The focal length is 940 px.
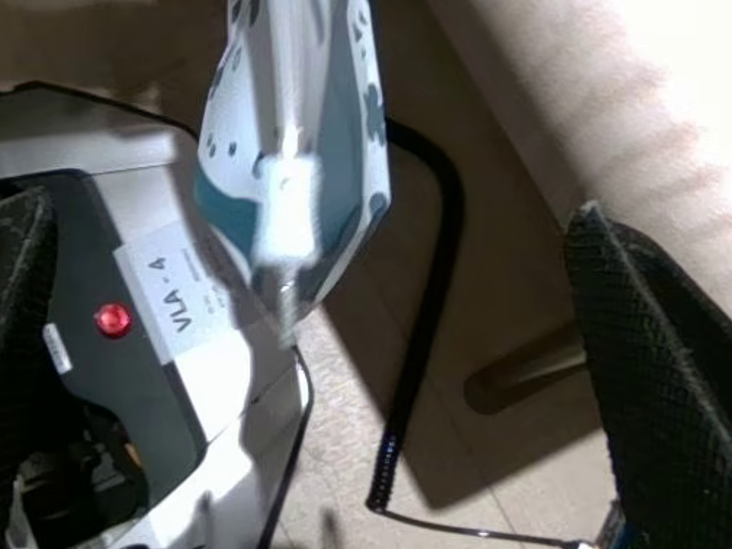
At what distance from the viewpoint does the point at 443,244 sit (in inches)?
40.31

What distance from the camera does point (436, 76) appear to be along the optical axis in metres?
1.062

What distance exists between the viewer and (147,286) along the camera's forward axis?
74.0cm

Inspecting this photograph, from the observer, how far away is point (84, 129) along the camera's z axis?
29.97 inches

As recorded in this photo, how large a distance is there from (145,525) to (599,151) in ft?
1.831

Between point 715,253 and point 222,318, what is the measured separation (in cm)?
53.6

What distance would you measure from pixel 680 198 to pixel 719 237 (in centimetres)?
1.3

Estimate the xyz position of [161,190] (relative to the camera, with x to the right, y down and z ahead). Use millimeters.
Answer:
(-167, -69, 755)

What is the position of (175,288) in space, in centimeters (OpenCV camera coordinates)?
(-15.2, 1.1, 73.9)

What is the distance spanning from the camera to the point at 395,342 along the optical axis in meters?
1.005

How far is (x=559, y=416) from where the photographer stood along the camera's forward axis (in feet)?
3.274

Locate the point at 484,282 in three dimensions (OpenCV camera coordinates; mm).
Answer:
(125, 8, 1022)

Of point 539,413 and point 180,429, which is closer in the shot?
point 180,429

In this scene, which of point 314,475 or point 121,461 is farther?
point 314,475

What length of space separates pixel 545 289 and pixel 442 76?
0.262 m

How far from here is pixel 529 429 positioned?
3.266 ft

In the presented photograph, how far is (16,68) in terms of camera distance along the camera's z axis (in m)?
1.057

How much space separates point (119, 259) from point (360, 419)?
0.351 meters

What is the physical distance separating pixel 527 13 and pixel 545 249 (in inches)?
31.15

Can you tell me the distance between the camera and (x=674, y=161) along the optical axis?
24.2cm
